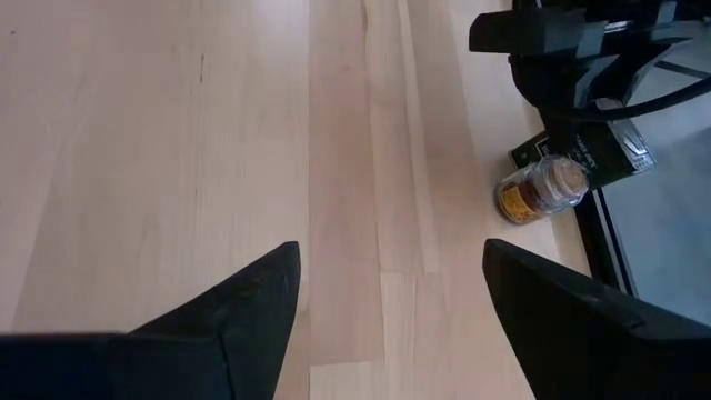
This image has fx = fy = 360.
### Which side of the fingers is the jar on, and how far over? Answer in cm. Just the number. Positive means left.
-12.3

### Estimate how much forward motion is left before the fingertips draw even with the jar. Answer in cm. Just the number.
14.3

